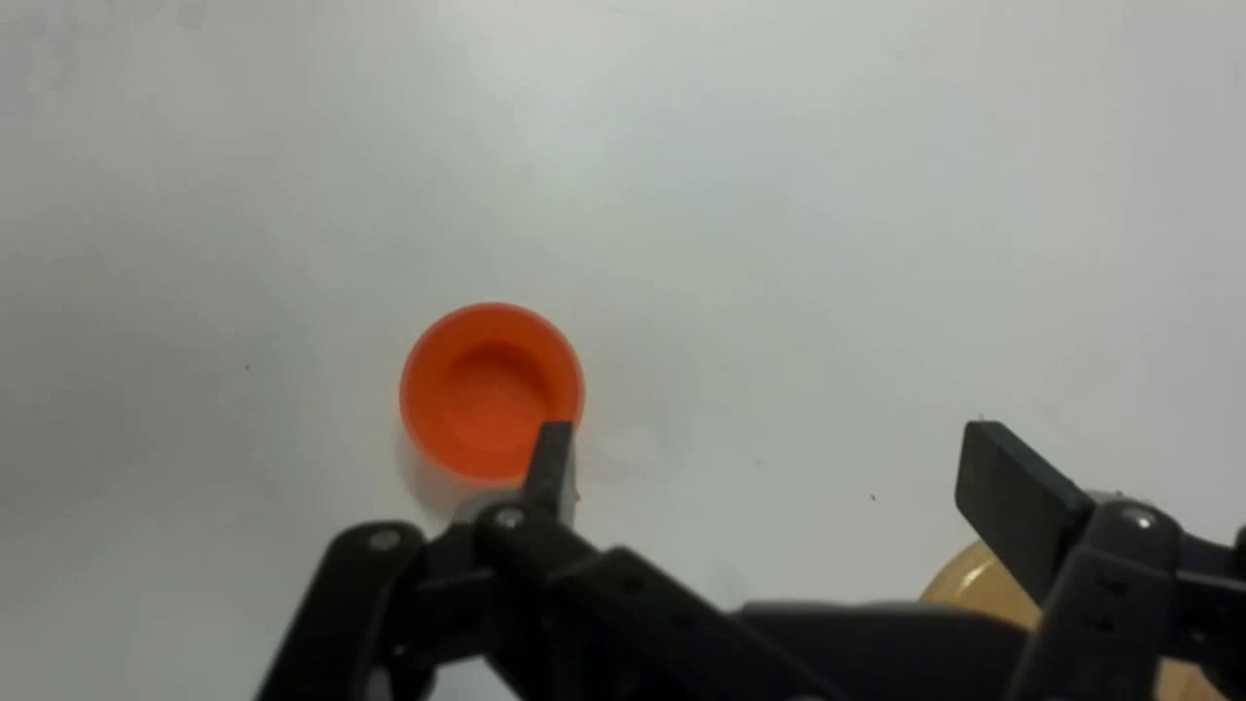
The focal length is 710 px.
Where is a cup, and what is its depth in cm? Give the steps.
Pixel: (493, 389)
Edge pixels: (422, 456), (554, 326)
Apparent span = √((554 - 422)² + (456 - 326)²) = 185 px
Physical span ≈ 6.5 cm
Distance = focal length · physical span / apparent span = 710 · 6.5 / 185 = 24.9 cm
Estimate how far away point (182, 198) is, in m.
0.254
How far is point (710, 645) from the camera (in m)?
0.080
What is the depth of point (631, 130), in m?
0.283
